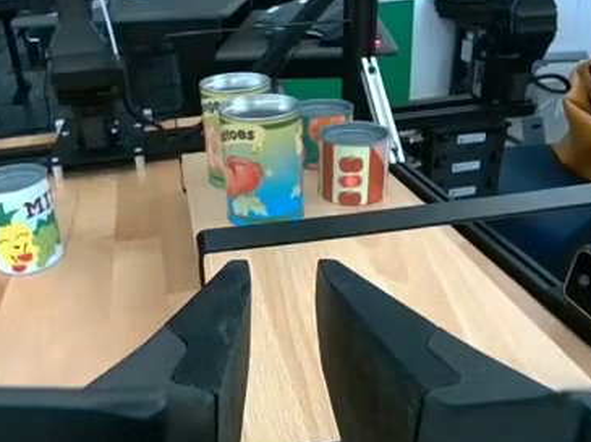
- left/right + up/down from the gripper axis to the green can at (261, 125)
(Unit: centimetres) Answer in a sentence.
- The in-plane displacement from the gripper axis to the green can at (261, 125) amounts to 1.2 centimetres to the right and 3.7 centimetres down.
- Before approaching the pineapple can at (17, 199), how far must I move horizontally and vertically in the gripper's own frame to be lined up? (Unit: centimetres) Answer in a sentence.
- Aligning the claw with the pineapple can at (17, 199) in the end effector's frame takes 19.7 centimetres to the left and 10.9 centimetres down.
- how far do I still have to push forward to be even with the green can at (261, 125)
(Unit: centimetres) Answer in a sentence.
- Along where the gripper points, the separation between its tips and the green can at (261, 125) is 29.7 centimetres.
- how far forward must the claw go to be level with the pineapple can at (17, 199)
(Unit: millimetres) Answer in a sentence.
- Measured along the approach axis, the fingertips are short of the pineapple can at (17, 199) by 325 millimetres.
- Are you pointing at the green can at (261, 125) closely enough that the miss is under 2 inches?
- Yes.
